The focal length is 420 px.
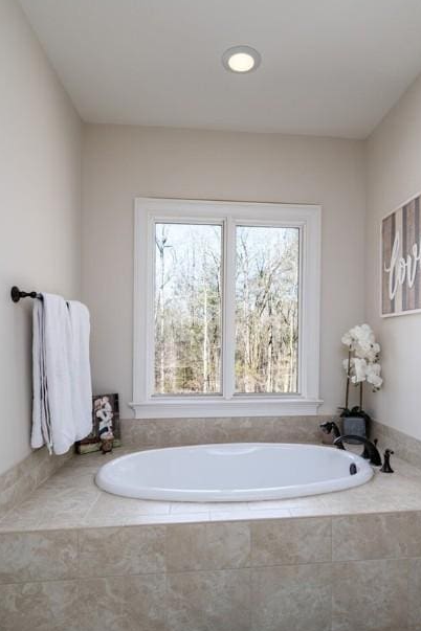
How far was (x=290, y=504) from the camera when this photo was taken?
1.66 m

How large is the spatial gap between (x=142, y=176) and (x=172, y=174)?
0.61 feet

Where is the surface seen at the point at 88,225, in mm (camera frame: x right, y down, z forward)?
(-767, -562, 2730)

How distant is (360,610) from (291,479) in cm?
93

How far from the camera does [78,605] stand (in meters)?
1.49

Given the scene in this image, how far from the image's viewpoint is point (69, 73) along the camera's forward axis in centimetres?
227

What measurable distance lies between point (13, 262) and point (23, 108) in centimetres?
67

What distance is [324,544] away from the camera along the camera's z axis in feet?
5.11

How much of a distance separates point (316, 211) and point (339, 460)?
1.61 metres

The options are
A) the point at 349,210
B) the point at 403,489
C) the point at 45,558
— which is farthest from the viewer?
the point at 349,210

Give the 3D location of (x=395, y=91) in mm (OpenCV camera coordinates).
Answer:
(1016, -1222, 2323)

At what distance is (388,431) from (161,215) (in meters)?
1.95

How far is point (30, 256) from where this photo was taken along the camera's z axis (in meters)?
1.92

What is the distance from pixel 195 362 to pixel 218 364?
155mm

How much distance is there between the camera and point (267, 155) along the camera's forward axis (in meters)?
2.80

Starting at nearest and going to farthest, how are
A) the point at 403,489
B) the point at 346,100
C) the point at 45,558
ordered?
the point at 45,558 → the point at 403,489 → the point at 346,100

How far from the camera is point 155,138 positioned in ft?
9.05

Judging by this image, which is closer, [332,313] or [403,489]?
[403,489]

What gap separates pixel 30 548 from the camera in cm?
150

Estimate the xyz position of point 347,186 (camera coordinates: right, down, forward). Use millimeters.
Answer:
(930, -867, 2849)

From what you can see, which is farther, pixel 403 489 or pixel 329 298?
pixel 329 298

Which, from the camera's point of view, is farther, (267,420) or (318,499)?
(267,420)

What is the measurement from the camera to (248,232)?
2861 millimetres
